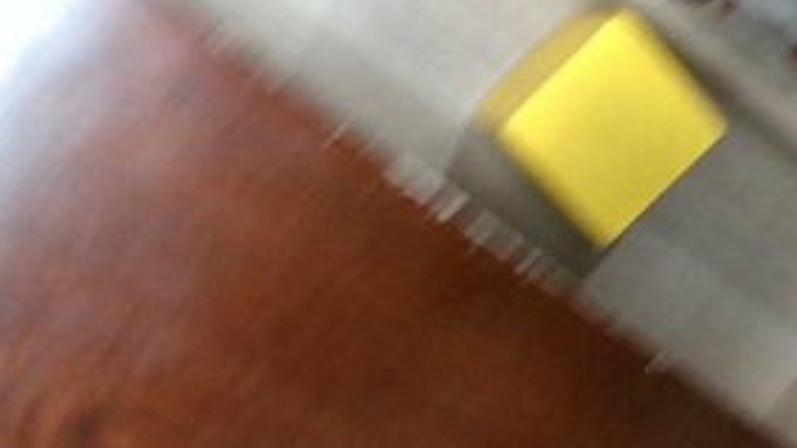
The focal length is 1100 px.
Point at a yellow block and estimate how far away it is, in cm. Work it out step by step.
Pixel: (601, 114)
Opposite edges: (535, 182), (670, 54)
Size in the image = √((670 − 535)² + (182 − 54)²) = 186 px
Physical size ≈ 5.3 cm
Distance = focal length × physical size / size in the image = 1100 × 5.3 / 186 = 31.3 cm
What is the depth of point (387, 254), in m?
0.276
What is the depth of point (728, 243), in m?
0.384
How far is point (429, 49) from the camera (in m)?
0.356
